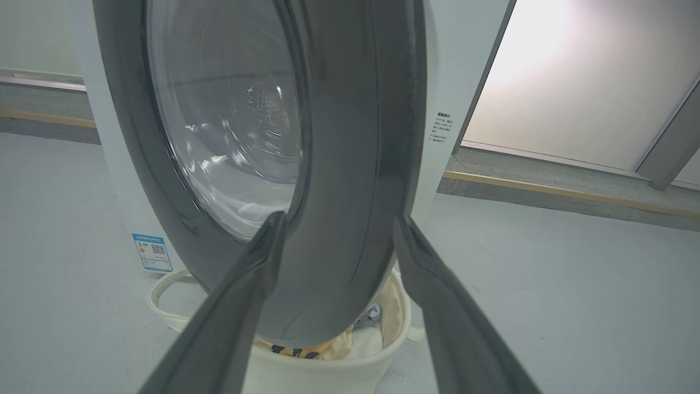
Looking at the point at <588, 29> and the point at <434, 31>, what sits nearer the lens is the point at <434, 31>.
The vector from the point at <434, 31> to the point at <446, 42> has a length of 3.2 cm.
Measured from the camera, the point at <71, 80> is 120.0 cm away.
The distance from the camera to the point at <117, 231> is 73.8 cm.
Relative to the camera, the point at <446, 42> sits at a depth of 37.5 cm.
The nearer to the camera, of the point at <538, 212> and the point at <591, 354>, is the point at <591, 354>.
